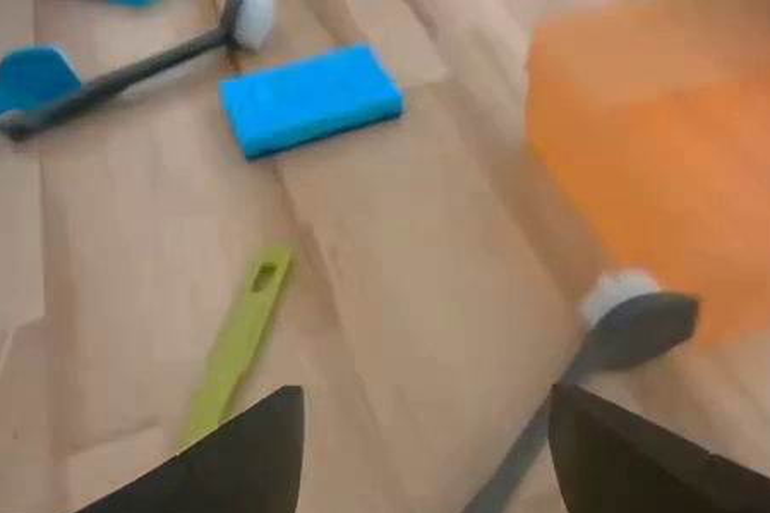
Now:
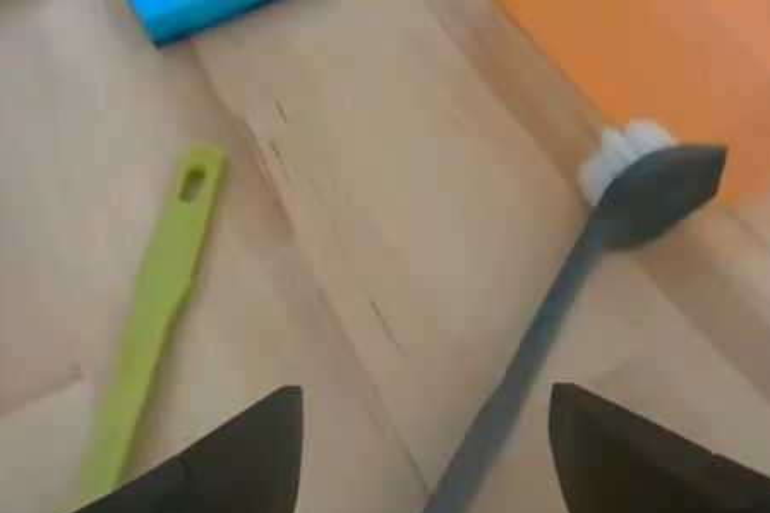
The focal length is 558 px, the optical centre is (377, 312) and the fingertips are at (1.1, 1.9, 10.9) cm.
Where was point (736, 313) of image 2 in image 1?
[706, 438]
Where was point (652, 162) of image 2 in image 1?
[638, 303]
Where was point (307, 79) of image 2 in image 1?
[366, 200]
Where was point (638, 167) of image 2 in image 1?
[626, 305]
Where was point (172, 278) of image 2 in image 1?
[239, 353]
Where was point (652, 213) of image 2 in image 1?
[637, 344]
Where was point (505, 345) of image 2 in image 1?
[503, 441]
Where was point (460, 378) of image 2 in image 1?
[464, 464]
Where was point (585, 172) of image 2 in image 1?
[585, 303]
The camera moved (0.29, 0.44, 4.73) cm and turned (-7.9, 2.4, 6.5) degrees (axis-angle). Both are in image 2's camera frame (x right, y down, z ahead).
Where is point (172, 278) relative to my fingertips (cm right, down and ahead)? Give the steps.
Match in image 1: (239, 353)
Lens distortion: small
Corrected for the turn = (239, 353) rotated by (7.9, -2.4, -6.5) degrees = (216, 293)
Disparity in x = 216 - 172 = 44 px
Pixels from centre = 216 - 377 = -161 px
Depth = (focal length × move right - pixels from centre × move ahead) / disparity = (558 × 0.29 - (-161) × 4.73) / 44 = (161.82 - (-761.53)) / 44 = 923.35 / 44 = 21.0 cm
Right of the camera = (x - centre x) × depth / focal length = (172 - 377) × 21.0 / 558 = -7.7 cm
Down from the camera = (y - centre y) × depth / focal length = (278 - 312) × 21.0 / 558 = -1.3 cm
From the fingertips = (right, down, depth) - fingertips = (-7.7, -1.3, 21.0) - (1.1, 1.9, 10.9) = (-8.8, -3.2, 10.1) cm
Between the fingers? no
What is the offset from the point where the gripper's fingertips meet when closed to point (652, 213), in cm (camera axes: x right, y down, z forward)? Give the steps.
Match in image 1: (637, 344)
Lens distortion: small
Corrected for the turn = (637, 344) rotated by (7.9, -2.4, -6.5) degrees = (608, 239)
Disparity in x = 608 - 652 = -44 px
Pixels from centre = 608 - 377 = 231 px
Depth = (focal length × move right - pixels from centre × move ahead) / disparity = (558 × 0.29 - 231 × 4.73) / (-44) = (161.82 - 1092.63) / (-44) = -930.81 / (-44) = 21.2 cm
Right of the camera = (x - centre x) × depth / focal length = (652 - 377) × 21.2 / 558 = 10.4 cm
Down from the camera = (y - centre y) × depth / focal length = (213 - 312) × 21.2 / 558 = -3.8 cm
From the fingertips = (right, down, depth) - fingertips = (10.4, -3.8, 21.2) - (1.1, 1.9, 10.9) = (9.3, -5.7, 10.3) cm
Between the fingers? no
